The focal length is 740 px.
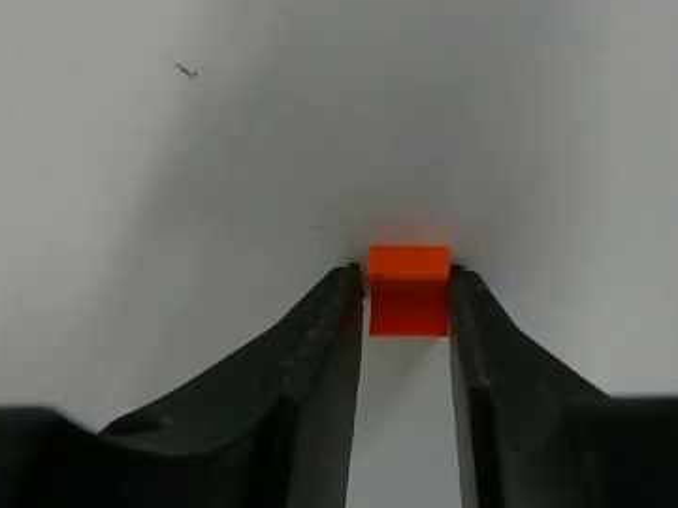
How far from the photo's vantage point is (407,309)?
144 mm

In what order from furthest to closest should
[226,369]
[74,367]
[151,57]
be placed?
[74,367] → [151,57] → [226,369]

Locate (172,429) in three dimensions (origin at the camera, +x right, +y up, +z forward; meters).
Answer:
(-0.016, -0.017, 0.075)

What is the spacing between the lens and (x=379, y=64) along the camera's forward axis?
0.124m

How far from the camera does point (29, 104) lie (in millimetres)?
138

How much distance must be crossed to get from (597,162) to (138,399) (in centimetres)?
11.8

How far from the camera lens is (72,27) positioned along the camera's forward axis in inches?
5.06

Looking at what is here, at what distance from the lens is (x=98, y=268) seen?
0.159 m

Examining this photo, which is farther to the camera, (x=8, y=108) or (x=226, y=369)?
(x=8, y=108)

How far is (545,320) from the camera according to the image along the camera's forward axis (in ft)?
0.498

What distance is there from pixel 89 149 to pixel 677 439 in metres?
0.129

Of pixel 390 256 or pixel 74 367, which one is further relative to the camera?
pixel 74 367

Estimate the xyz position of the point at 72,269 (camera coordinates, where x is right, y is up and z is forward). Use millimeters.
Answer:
(-54, -3, 160)

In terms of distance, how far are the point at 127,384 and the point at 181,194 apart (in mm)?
56

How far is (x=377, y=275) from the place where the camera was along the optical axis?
141 millimetres

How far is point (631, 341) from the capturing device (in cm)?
15.2

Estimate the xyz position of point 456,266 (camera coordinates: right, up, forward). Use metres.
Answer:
(0.024, -0.002, 0.146)

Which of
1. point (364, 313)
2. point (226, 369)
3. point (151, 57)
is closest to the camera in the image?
point (226, 369)

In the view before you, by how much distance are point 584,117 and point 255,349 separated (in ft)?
0.224

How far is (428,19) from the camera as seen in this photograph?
0.118 m

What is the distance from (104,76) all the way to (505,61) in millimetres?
70

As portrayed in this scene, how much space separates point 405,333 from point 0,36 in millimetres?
90

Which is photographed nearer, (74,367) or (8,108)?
(8,108)
